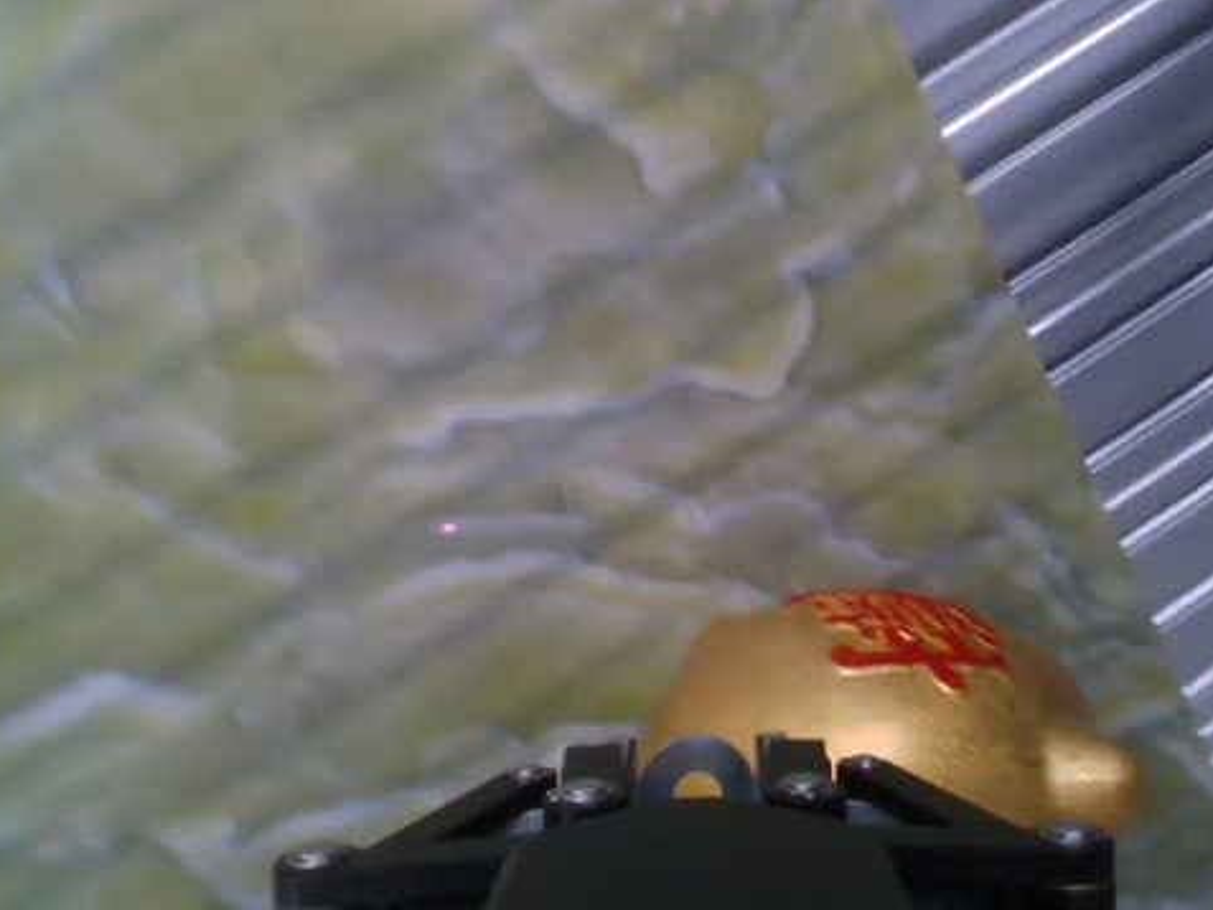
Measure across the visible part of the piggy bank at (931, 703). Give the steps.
Real size: about 12.3 cm
Endpoints: (685, 664), (1094, 730)
Size in pixels = sqrt((1094 - 685)^2 + (730 - 664)^2) = 414 px
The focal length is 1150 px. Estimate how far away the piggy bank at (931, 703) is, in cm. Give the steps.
Depth = focal length * real size / size in pixels = 1150 * 12.3 / 414 = 34.2 cm
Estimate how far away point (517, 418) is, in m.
0.36
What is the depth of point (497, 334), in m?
0.36
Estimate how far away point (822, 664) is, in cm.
32.6
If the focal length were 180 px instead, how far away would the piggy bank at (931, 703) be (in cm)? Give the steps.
Depth = focal length * real size / size in pixels = 180 * 12.3 / 414 = 5.3 cm
